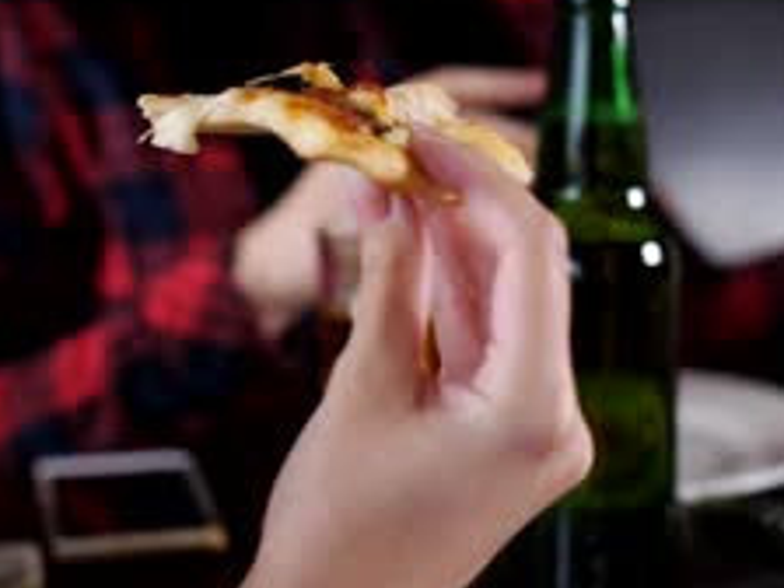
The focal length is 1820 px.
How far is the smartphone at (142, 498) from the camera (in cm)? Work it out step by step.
Edges: (38, 509), (214, 499)
Physical span parallel to the image plane: about 9.0 cm
Span in the image = sqrt((214 - 38)^2 + (509 - 499)^2) = 176 px
Depth = focal length * physical span / span in the image = 1820 * 9.0 / 176 = 93.1 cm
